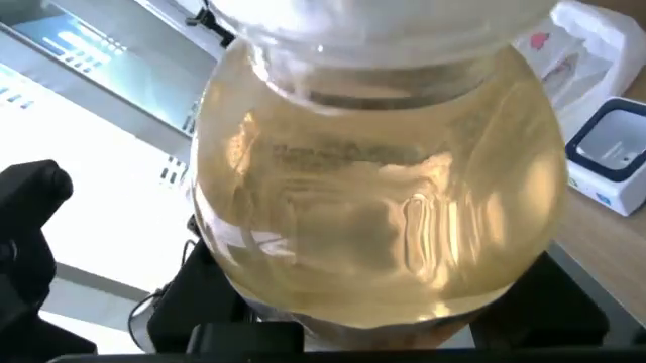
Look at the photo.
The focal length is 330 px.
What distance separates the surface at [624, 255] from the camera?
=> Approximately 38.2 cm.
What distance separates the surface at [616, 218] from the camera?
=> Approximately 40.5 cm.
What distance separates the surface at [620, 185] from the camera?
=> Approximately 36.6 cm.
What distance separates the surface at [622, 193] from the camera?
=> Approximately 36.2 cm.
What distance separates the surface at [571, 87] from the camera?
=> Approximately 52.8 cm.
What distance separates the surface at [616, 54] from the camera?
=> Approximately 45.8 cm.
